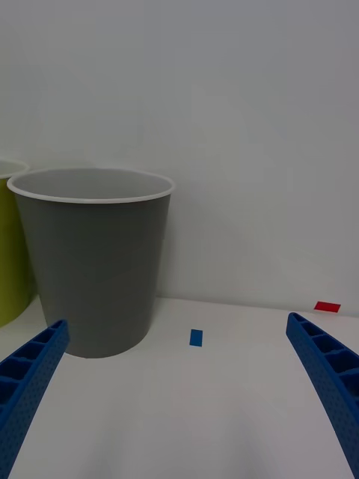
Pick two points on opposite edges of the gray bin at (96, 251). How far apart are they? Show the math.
Physical size ~ 28.9 cm
Edge pixels: (90, 168), (90, 357)
Apparent size = 357 - 168 = 189 px
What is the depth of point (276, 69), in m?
0.418
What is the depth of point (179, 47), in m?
0.416
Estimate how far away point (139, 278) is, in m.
0.384
